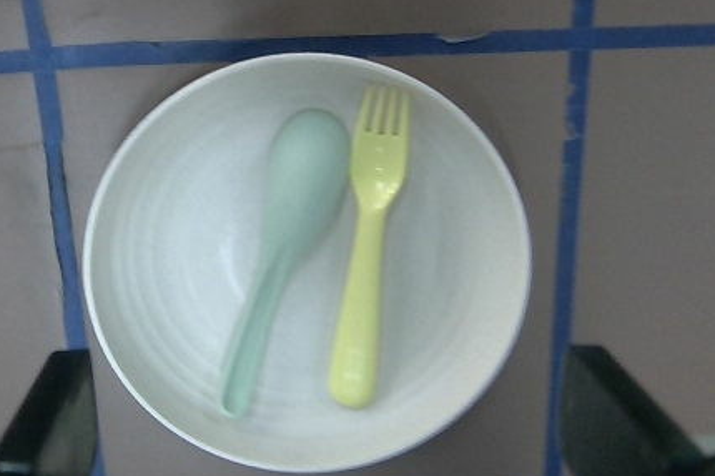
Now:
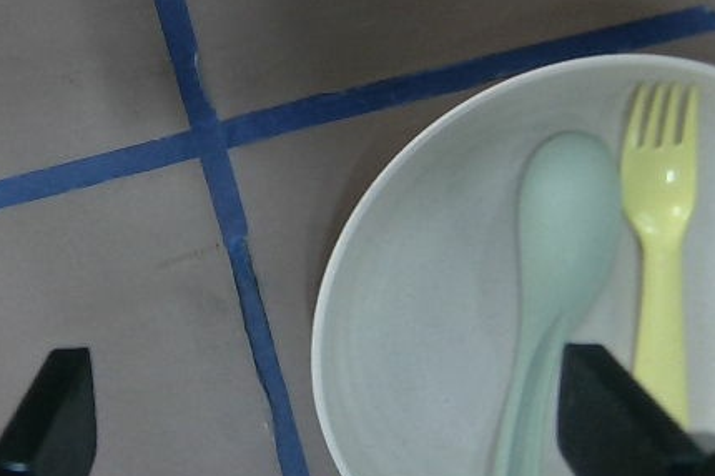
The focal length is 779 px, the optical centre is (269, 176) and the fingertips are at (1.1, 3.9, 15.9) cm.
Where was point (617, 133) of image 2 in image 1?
[353, 118]
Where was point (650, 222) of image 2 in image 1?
[367, 191]
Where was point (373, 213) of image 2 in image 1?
[150, 142]
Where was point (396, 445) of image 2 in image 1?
[151, 327]
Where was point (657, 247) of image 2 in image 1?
[369, 211]
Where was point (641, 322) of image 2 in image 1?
[350, 265]
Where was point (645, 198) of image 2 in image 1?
[366, 172]
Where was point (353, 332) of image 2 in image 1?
[130, 233]
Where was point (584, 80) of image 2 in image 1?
[328, 72]
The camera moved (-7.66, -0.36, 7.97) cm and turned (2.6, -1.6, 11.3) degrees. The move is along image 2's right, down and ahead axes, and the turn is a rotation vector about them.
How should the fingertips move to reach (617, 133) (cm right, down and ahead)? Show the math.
Same point in image 1: (353, 118)
Lens distortion: small
With the camera's turn undone = (353, 118) rotated by (-2.6, 1.6, -11.3) degrees = (365, 136)
Parallax in x = 365 - 617 = -252 px
Pixels from centre = 365 - 269 = 96 px
Depth = (focal length * move right - pixels from centre * move ahead) / parallax = (779 * (-7.66) - 96 * 7.97) / (-252) = (-5967.14 - 765.12) / (-252) = -6732.26 / (-252) = 26.7 cm
Right of the camera = (x - centre x) * depth / focal length = (617 - 269) * 26.7 / 779 = 11.9 cm
Down from the camera = (y - centre y) * depth / focal length = (133 - 176) * 26.7 / 779 = -1.5 cm
From the fingertips = (right, down, depth) - fingertips = (11.9, -1.5, 26.7) - (1.1, 3.9, 15.9) = (10.8, -5.4, 10.8) cm
Between the fingers? no
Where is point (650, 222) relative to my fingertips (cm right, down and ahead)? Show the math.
Same point in image 1: (367, 191)
Lens distortion: small
With the camera's turn undone = (367, 191) rotated by (-2.6, 1.6, -11.3) degrees = (394, 205)
Parallax in x = 394 - 650 = -256 px
Pixels from centre = 394 - 269 = 125 px
Depth = (focal length * move right - pixels from centre * move ahead) / parallax = (779 * (-7.66) - 125 * 7.97) / (-256) = (-5967.14 - 996.25) / (-256) = -6963.39 / (-256) = 27.2 cm
Right of the camera = (x - centre x) * depth / focal length = (650 - 269) * 27.2 / 779 = 13.3 cm
Down from the camera = (y - centre y) * depth / focal length = (222 - 176) * 27.2 / 779 = 1.6 cm
From the fingertips = (right, down, depth) - fingertips = (13.3, 1.6, 27.2) - (1.1, 3.9, 15.9) = (12.2, -2.3, 11.3) cm
Between the fingers? no
